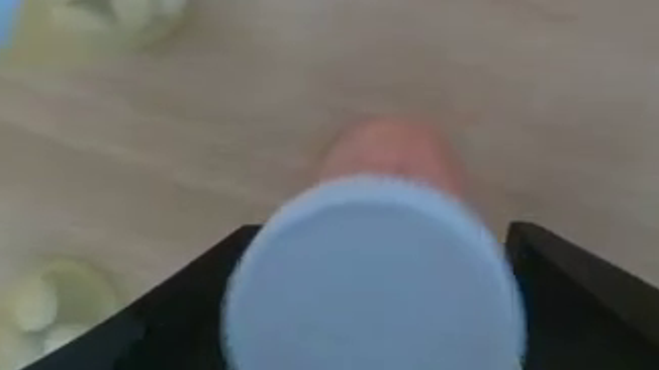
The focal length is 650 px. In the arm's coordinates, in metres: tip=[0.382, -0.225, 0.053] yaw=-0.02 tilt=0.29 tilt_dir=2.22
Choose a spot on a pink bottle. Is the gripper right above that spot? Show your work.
Pink bottle: at (374, 318)
Spot straight below the gripper: (389, 252)
Offset right in the picture ≈ 0.002 m
Offset up in the picture ≈ 0.005 m, after correcting for the viewing angle (in raw pixels, the point is below the landing spot)
Picture right, in the arm's axes = (cos(yaw), sin(yaw)) = (cos(-0.02), sin(-0.02)) = (1.000, -0.020)
Picture up, in the arm's axes = (-sin(yaw), cos(yaw)) = (0.020, 1.000)
Move = offset right * picture right + offset up * picture up = 0.002 * (1.000, -0.020) + 0.005 * (0.020, 1.000) = (0.002, 0.005) m
New position = tip + move = (0.382, -0.225) + (0.002, 0.005) = (0.384, -0.220) m
Length of the move = sqrt(0.002^2 + 0.005^2) = 0.005 m
Lined up (within 0.02 m)? 0.005 < 0.02, so yes
